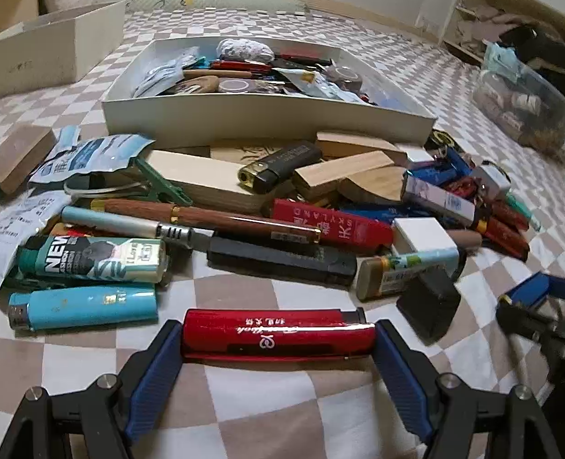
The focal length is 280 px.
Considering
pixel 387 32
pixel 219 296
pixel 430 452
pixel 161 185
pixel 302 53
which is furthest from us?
pixel 387 32

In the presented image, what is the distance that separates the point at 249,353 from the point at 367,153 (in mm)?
180

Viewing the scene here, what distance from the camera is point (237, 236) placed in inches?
5.82

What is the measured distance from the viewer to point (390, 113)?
0.758 ft

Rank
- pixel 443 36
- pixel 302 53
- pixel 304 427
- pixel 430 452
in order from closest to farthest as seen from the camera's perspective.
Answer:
1. pixel 430 452
2. pixel 304 427
3. pixel 302 53
4. pixel 443 36

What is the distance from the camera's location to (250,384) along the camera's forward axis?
103mm

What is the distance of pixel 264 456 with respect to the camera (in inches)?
3.24

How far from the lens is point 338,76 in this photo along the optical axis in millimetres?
309

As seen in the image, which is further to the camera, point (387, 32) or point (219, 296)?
point (387, 32)

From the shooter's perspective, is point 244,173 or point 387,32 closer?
point 244,173

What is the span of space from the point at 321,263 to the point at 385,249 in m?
0.05

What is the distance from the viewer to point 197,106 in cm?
19.1

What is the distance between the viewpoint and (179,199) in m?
0.16

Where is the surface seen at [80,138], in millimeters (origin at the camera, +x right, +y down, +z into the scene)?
(-185, -89, 202)

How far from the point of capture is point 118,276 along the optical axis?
0.11 metres

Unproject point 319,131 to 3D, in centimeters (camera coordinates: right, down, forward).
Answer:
(3.1, -8.2, 22.6)

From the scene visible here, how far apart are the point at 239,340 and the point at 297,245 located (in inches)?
2.47

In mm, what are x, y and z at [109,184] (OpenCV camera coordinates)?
(-109, -31, 152)

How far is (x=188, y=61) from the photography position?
11.92 inches

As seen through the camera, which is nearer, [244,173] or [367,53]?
[244,173]

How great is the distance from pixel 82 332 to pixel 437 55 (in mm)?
1498

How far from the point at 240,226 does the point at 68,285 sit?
0.314 ft
